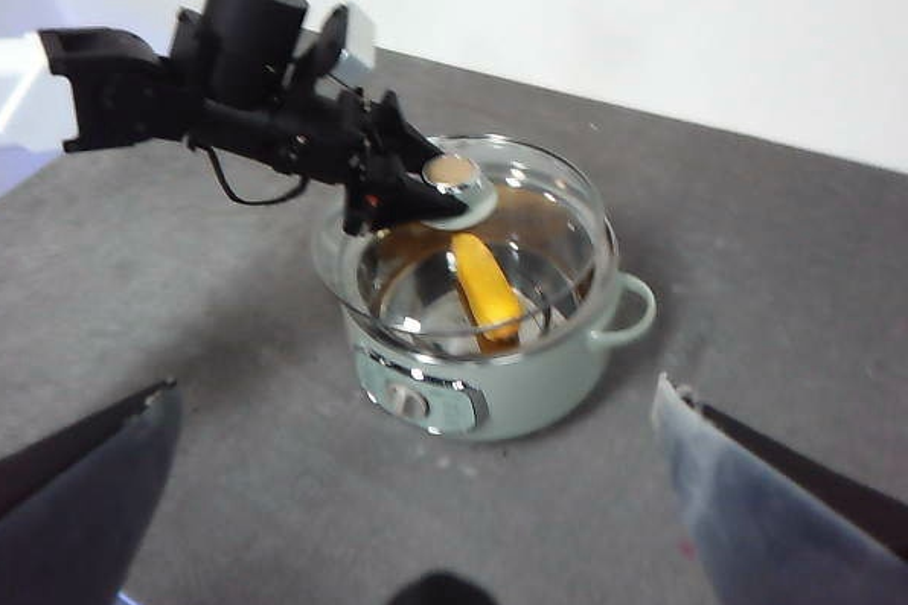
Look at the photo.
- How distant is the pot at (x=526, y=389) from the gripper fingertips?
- Approximately 40.6 cm.
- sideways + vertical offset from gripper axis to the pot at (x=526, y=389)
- Right by 7.3 cm / down by 20.7 cm.
